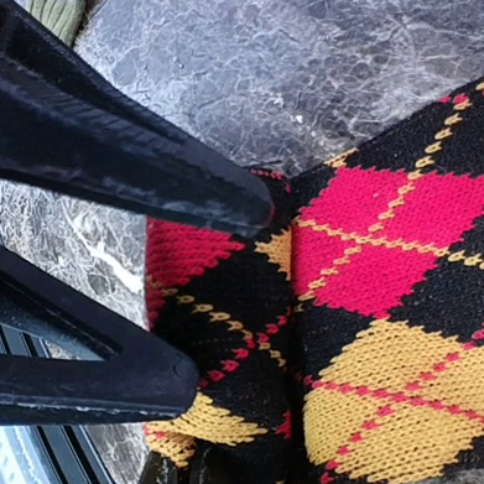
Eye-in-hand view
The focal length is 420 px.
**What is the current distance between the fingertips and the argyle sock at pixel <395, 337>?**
5.8 cm

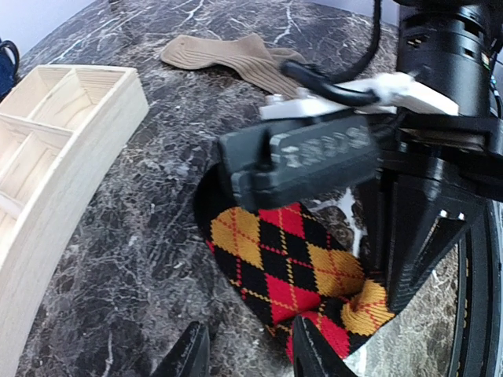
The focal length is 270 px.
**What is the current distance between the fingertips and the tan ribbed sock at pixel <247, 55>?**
28.8 cm

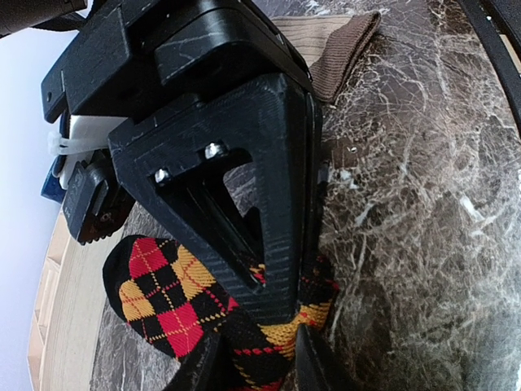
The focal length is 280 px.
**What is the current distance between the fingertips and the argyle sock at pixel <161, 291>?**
10.2 cm

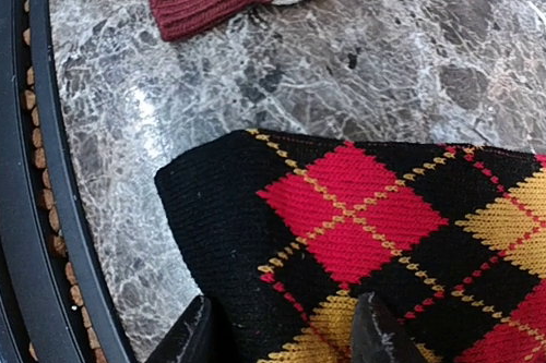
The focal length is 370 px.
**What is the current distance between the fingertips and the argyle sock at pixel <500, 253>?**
6.5 cm

